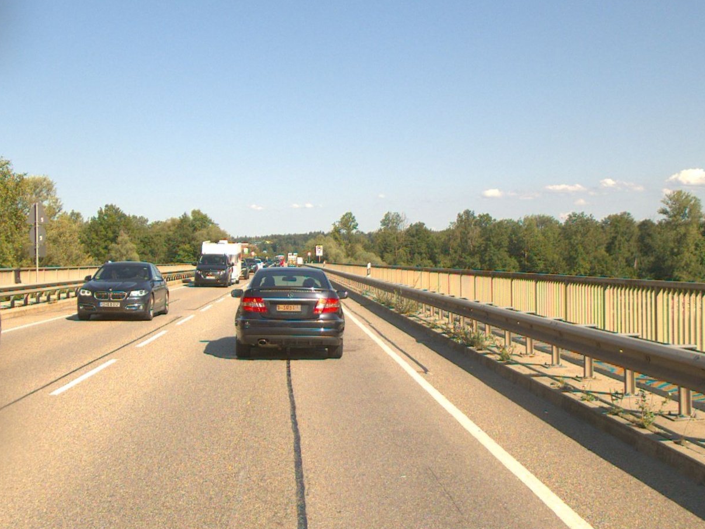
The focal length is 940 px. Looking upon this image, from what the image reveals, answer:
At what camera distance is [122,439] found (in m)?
8.25

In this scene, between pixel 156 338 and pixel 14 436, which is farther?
pixel 156 338

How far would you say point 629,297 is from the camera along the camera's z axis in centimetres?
1291

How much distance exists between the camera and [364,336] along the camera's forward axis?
2019 cm

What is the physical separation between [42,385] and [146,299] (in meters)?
11.8

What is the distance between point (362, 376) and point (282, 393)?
1973 millimetres

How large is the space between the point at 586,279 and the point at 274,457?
8226 mm

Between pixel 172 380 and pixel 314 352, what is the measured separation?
232 cm

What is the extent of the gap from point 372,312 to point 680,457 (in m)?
22.5

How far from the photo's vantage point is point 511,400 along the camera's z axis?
35.8 feet

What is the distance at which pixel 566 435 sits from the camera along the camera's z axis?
8554mm

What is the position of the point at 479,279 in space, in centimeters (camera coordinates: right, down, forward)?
(305, 35, 2302)

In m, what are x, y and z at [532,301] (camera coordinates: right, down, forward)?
(3.39, 0.67, 18.02)

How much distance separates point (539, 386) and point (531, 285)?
721cm

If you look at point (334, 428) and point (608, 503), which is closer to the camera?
point (608, 503)

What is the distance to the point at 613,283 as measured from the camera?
43.8ft

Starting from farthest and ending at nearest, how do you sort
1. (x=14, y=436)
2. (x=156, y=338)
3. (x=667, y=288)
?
(x=156, y=338) → (x=667, y=288) → (x=14, y=436)

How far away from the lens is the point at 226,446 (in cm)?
807

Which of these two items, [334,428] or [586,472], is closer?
[586,472]

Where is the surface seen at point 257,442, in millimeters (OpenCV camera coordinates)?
(-840, 1494, 8280)

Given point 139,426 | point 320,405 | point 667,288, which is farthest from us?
point 667,288

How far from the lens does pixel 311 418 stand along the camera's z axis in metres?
9.48

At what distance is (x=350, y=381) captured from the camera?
40.8 feet
